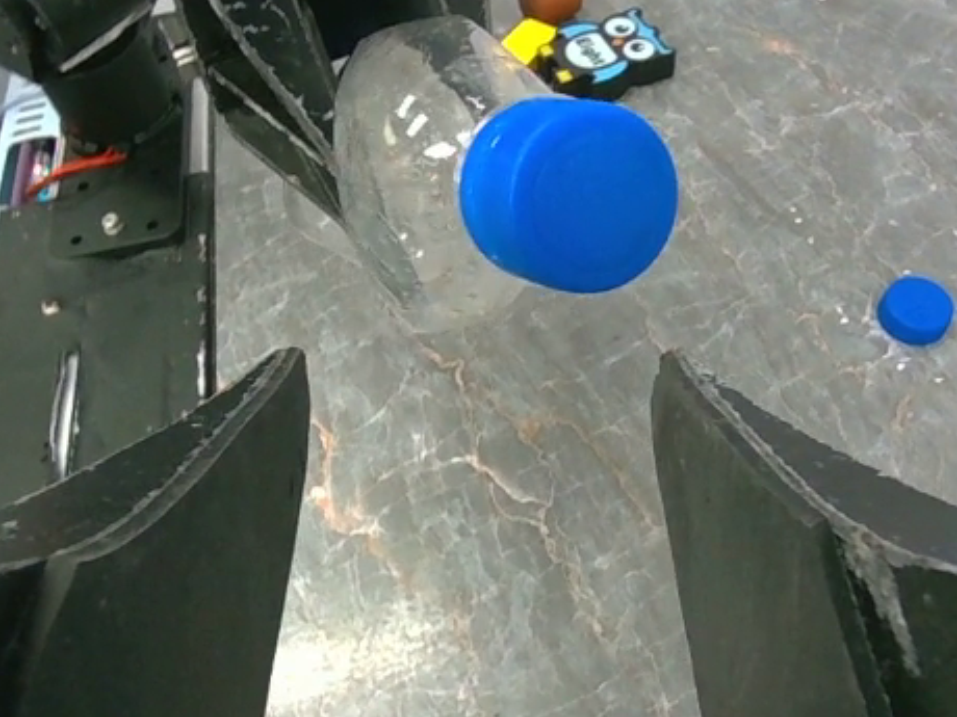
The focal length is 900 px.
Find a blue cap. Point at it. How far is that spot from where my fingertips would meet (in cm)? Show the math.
Where the fingertips would meet: at (481, 364), depth ~ 15.0 cm
Blue cap: at (564, 175), depth ~ 13.2 cm
Forward = object depth - fingertip depth = 13.2 - 15.0 = -1.8 cm
Right of the fingertips ~ 1.2 cm
Down from the fingertips ~ -3.0 cm
Straight-line distance = sqrt(forward**2 + right**2 + down**2) = sqrt((-1.8)**2 + 1.2**2 + (-3.0)**2) = 3.7 cm
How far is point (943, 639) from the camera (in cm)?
5.5
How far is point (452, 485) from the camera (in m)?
0.375
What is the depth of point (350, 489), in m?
0.377
